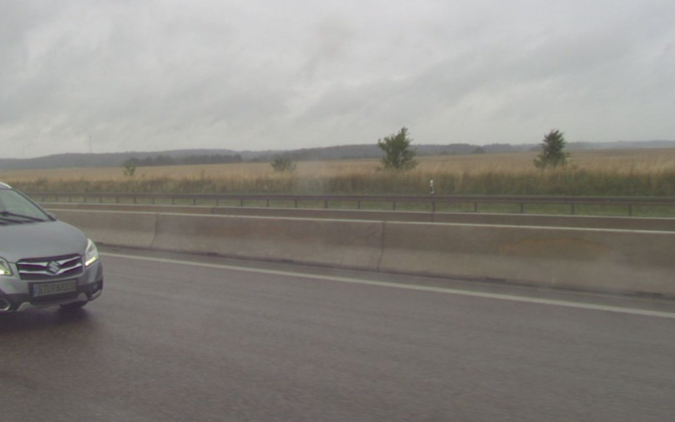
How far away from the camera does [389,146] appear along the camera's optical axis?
141ft

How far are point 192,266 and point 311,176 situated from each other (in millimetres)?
27919

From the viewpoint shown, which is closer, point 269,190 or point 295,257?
point 295,257

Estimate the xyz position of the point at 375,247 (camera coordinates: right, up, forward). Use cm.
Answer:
(63, -60, 1157)

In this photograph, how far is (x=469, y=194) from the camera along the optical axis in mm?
32974

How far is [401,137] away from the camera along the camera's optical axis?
42698 millimetres

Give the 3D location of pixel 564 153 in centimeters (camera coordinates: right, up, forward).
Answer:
(1187, 302, 3696)

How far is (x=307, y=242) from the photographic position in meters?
12.4

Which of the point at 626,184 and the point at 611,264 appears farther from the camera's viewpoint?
the point at 626,184

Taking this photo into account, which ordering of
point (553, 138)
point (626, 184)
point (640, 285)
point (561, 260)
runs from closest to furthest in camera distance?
point (640, 285) < point (561, 260) < point (626, 184) < point (553, 138)

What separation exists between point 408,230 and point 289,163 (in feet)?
127

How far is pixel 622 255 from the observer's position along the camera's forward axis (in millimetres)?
9450

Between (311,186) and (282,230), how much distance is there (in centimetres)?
2607

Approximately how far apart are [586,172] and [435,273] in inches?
884

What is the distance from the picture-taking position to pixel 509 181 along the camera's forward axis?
32630 mm

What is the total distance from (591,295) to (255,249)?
20.1ft

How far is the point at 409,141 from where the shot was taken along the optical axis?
4266 cm

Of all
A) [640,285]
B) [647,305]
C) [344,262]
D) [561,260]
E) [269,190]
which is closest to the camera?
[647,305]

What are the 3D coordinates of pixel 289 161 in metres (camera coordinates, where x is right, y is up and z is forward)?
(-3.63, 3.63, 49.57)

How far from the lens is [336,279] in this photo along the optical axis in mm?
11942

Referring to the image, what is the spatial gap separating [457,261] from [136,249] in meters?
7.84

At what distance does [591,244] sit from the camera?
9.68 meters

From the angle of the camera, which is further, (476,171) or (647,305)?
(476,171)
